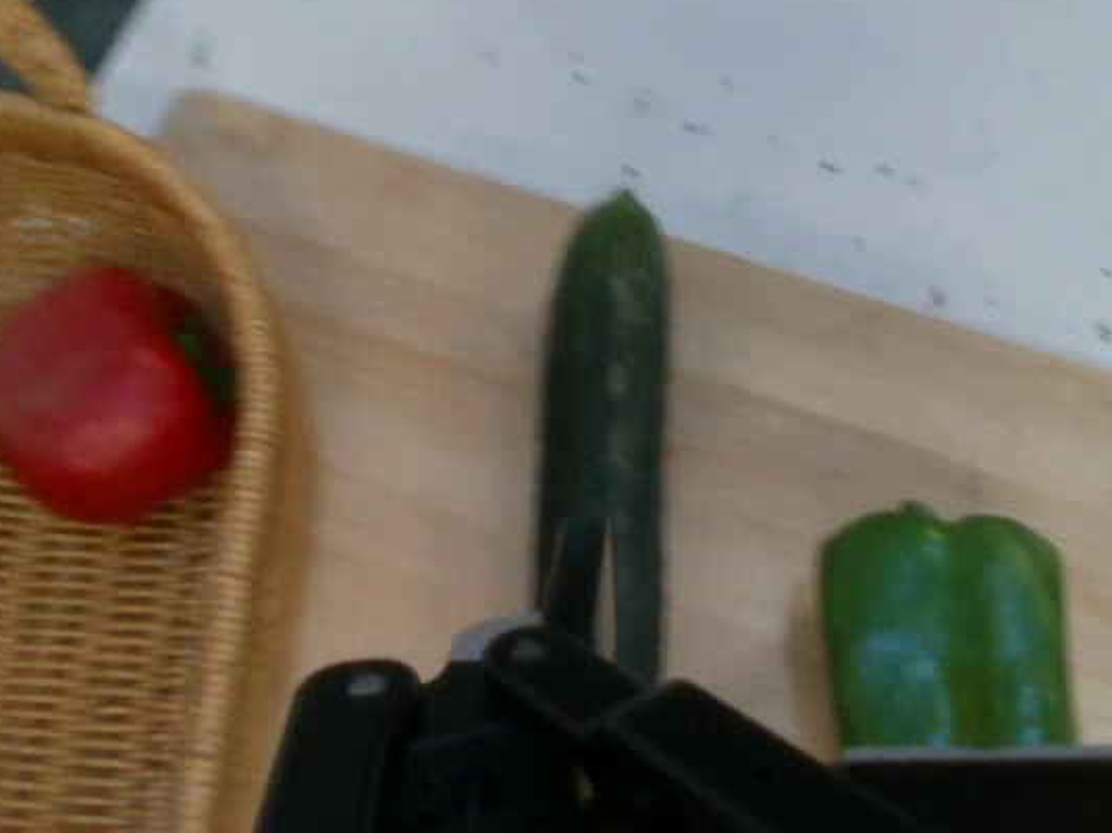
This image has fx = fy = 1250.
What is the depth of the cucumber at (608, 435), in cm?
37.6
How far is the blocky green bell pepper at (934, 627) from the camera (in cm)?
32.7
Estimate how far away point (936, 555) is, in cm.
33.7
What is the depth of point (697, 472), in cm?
41.0
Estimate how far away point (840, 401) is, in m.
0.413
